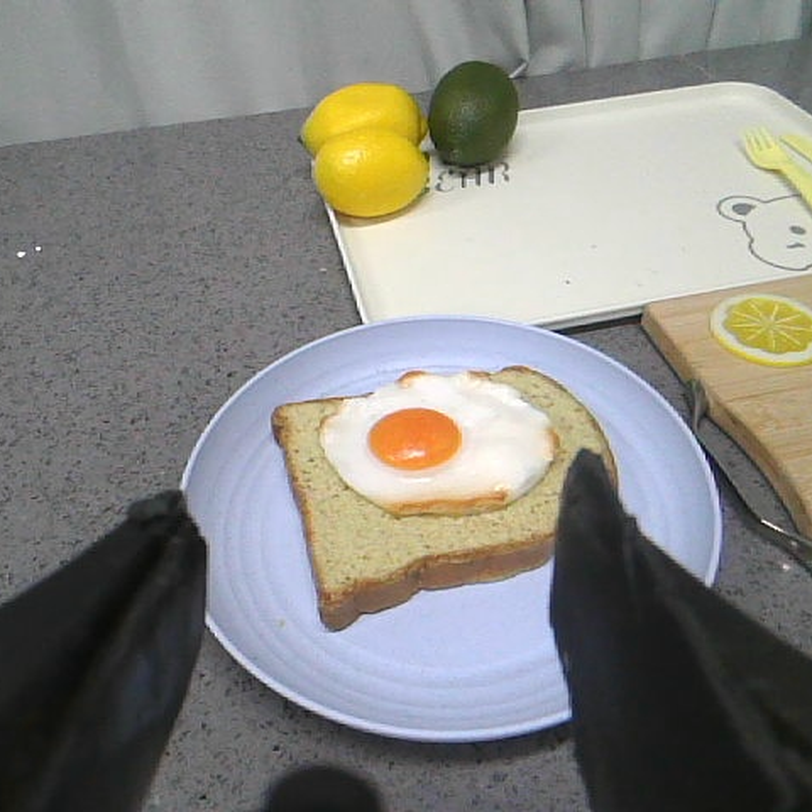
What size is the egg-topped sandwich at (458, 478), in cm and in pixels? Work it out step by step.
Actual size ≈ 13.8 cm
Opposite edges: (303, 518), (606, 440)
Size in the image = sqrt((606 - 303)^2 + (518 - 440)^2) = 313 px
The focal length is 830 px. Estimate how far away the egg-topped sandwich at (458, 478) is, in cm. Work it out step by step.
Distance from the camera = focal length * actual size / size in the image = 830 * 13.8 / 313 = 36.6 cm
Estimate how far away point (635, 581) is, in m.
0.092
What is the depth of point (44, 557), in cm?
36.8
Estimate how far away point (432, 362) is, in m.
0.432
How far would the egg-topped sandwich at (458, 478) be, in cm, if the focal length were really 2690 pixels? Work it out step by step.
Distance from the camera = focal length * actual size / size in the image = 2690 * 13.8 / 313 = 118.6 cm
